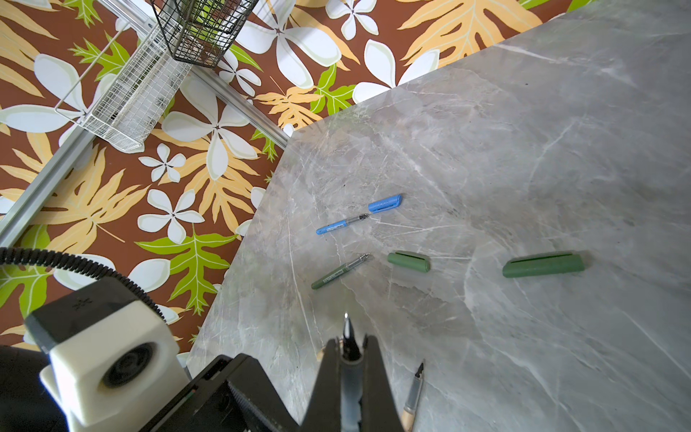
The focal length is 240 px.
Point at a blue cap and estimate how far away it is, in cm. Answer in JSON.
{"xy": [389, 203], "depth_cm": 37.5}
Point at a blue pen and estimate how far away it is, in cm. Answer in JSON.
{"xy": [349, 221], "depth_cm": 42.1}
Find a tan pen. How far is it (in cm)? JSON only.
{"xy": [414, 396], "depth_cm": 24.3}
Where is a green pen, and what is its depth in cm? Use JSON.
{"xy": [346, 267], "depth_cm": 38.0}
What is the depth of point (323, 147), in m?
0.630
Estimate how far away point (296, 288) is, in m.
0.453
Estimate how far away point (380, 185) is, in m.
0.419
